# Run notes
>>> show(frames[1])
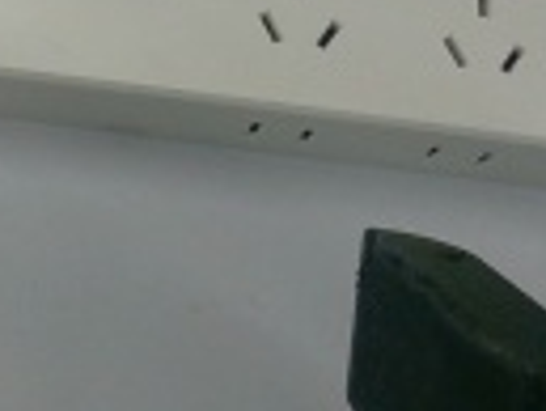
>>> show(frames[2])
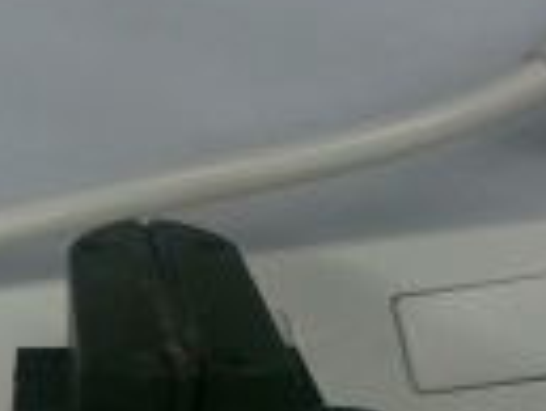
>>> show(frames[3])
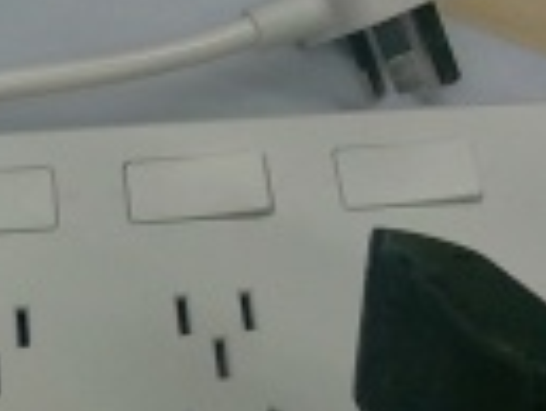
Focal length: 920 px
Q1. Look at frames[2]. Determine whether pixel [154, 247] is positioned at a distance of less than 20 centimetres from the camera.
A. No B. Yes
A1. B.

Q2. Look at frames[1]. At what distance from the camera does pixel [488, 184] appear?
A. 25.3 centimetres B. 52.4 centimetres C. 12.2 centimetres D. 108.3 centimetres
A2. A.

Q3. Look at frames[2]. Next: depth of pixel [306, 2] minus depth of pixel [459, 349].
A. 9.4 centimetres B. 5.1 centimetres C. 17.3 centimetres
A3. B.

